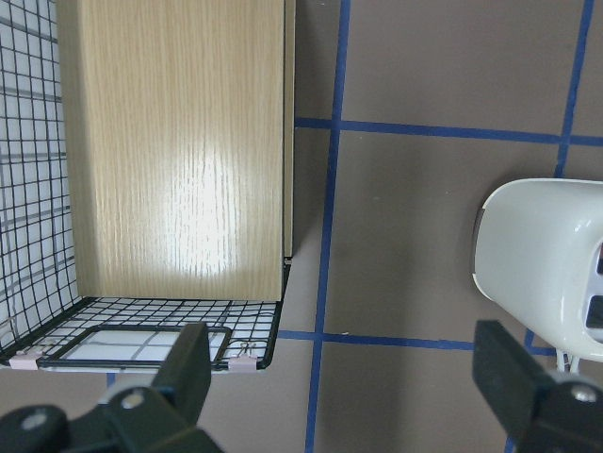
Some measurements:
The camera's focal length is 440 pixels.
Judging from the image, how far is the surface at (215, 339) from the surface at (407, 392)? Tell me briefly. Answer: Roughly 272 millimeters.
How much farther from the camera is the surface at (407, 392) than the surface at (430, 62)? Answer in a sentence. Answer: The surface at (407, 392) is 73 millimeters farther back.
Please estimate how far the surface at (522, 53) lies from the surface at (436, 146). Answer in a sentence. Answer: It comes to 123 millimeters.
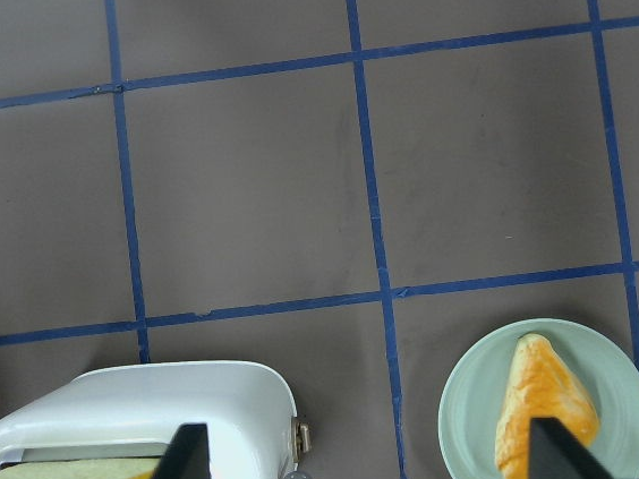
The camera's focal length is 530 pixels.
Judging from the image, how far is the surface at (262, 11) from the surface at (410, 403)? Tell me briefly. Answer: Roughly 417 millimeters.
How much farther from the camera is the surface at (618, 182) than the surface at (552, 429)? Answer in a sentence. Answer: The surface at (618, 182) is 377 millimeters farther back.
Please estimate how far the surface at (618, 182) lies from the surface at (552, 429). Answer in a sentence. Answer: It comes to 455 millimeters.
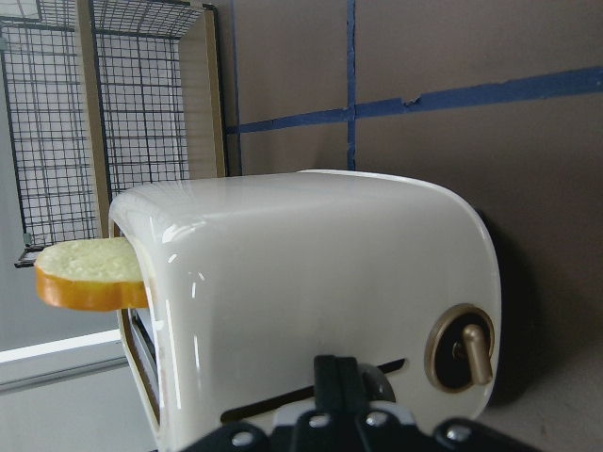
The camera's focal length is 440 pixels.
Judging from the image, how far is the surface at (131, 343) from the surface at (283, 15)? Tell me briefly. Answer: Roughly 306 millimeters.
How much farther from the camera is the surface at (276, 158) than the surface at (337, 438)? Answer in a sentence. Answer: The surface at (276, 158) is 334 millimeters farther back.
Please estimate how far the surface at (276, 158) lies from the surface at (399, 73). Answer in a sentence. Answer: It comes to 193 millimeters.
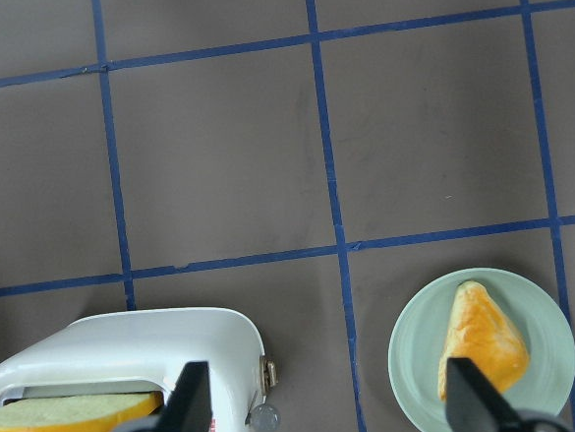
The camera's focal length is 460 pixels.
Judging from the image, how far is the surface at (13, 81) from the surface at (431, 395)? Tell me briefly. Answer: Roughly 592 millimeters.
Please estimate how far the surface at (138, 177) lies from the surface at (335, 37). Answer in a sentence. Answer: It comes to 273 millimeters.
